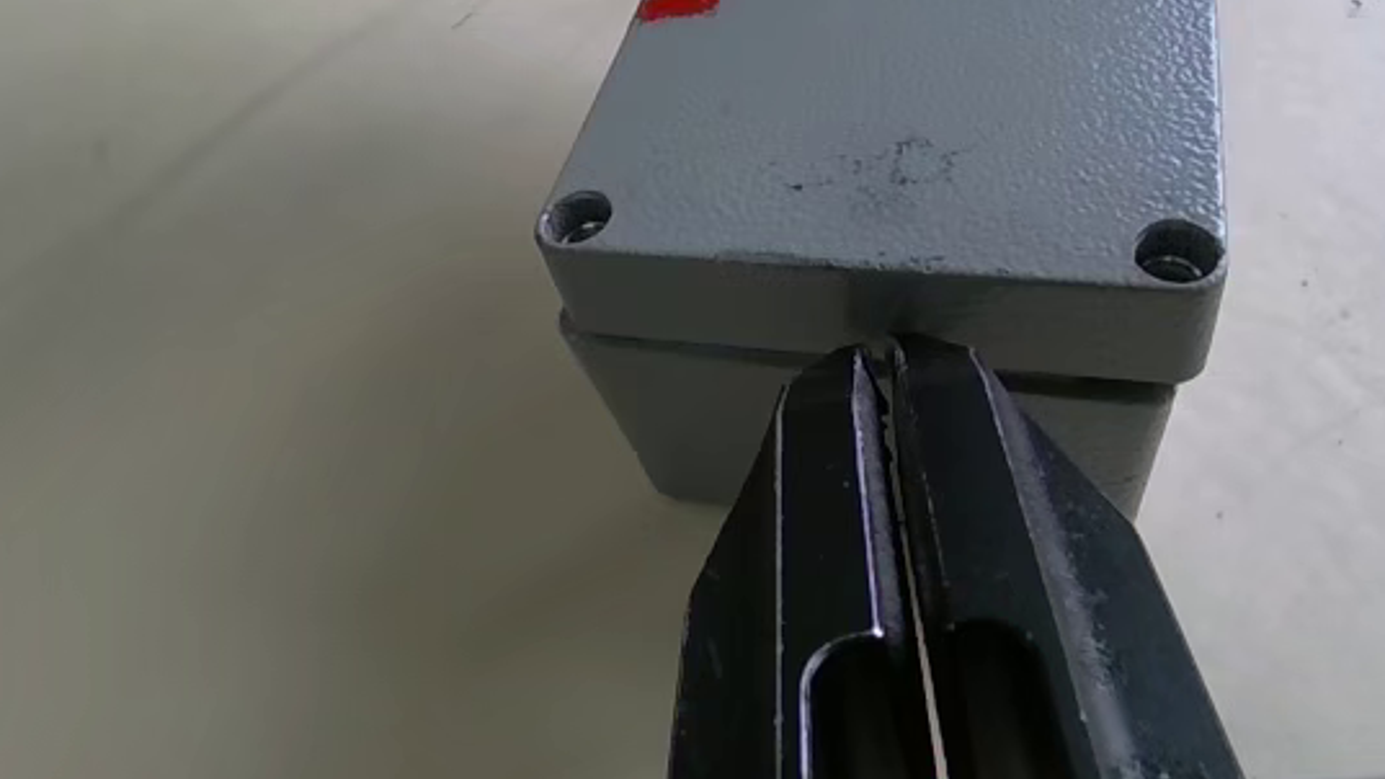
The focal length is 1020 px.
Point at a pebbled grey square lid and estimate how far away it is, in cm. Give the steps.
Pixel: (919, 96)
Opposite edges: (611, 72), (1217, 124)
Size in pixels = √((1217 - 611)² + (124 - 72)²) = 608 px
Actual size ≈ 6.8 cm
Distance from the camera = focal length · actual size / size in pixels = 1020 · 6.8 / 608 = 11.4 cm
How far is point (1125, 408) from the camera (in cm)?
10.8
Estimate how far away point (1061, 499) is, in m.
0.074
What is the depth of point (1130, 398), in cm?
10.7
